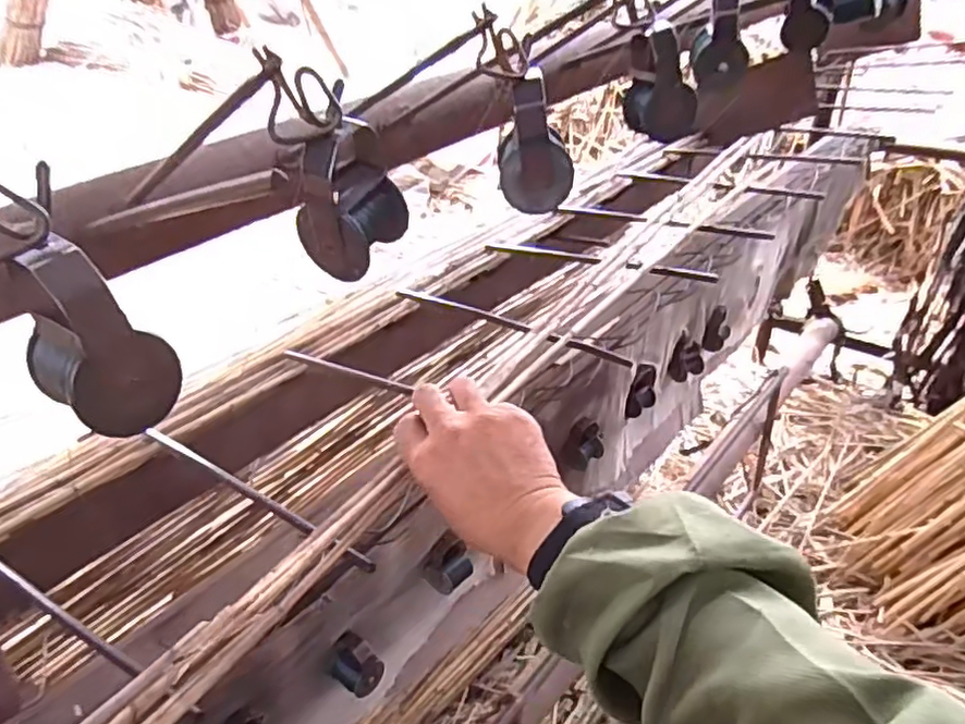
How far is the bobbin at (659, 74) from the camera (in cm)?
51.4
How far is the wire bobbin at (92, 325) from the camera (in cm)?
27.8
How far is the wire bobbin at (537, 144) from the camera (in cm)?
43.0
